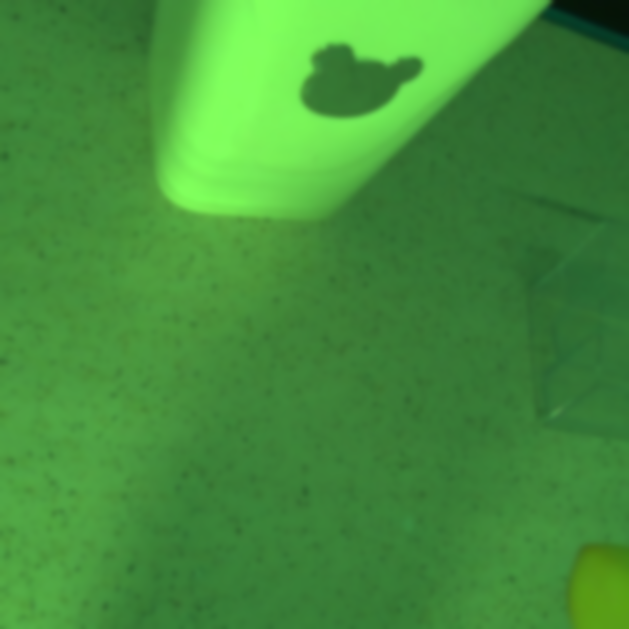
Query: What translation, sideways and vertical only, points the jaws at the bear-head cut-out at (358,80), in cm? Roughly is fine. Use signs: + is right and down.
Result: (3, -7)
